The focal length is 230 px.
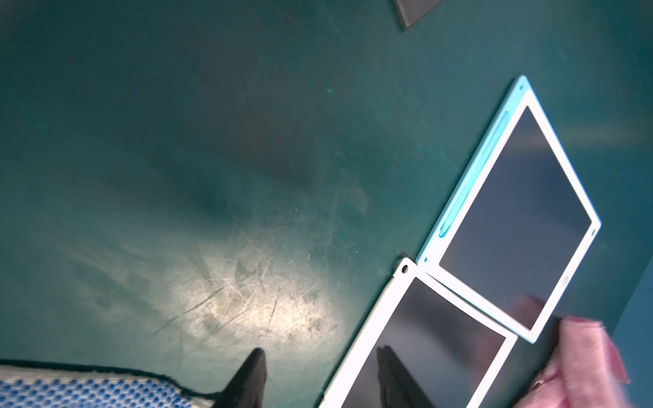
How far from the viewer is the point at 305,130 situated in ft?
0.499

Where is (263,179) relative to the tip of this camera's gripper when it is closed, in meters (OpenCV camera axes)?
(-0.040, -0.066, 0.054)

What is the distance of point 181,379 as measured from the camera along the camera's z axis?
0.158 m

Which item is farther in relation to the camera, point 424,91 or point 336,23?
point 424,91

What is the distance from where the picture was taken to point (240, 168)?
0.143m

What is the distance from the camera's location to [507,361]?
0.319 meters

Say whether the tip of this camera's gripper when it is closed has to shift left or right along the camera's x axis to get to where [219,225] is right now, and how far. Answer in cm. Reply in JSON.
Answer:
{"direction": "left", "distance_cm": 6.6}

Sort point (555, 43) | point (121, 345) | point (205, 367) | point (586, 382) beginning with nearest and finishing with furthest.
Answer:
point (121, 345), point (205, 367), point (555, 43), point (586, 382)

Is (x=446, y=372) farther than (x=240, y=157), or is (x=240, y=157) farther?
(x=446, y=372)

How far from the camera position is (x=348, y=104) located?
15.9 cm

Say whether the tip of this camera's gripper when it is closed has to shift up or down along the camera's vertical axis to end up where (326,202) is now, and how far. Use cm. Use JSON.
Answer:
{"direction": "up", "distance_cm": 5.3}

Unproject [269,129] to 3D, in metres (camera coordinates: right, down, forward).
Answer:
(-0.035, -0.045, 0.144)

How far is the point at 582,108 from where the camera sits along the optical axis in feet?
0.842

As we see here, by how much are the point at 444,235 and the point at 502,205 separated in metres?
0.081

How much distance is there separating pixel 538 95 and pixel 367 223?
0.215 meters

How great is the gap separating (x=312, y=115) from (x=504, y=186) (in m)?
0.213

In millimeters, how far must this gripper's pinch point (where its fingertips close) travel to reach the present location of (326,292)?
92

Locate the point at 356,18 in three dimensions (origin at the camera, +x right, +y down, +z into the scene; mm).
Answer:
(21, -114, 148)

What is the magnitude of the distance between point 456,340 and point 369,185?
214mm

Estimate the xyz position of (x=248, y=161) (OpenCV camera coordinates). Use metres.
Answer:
(-0.047, -0.026, 0.144)

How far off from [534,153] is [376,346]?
9.74 inches

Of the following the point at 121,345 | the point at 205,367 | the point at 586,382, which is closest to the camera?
the point at 121,345

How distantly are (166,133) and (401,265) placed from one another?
19.6 centimetres

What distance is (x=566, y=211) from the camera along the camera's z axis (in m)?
0.287

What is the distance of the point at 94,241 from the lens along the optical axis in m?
0.124

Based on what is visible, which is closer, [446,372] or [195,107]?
[195,107]

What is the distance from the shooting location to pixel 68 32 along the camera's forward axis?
104 mm
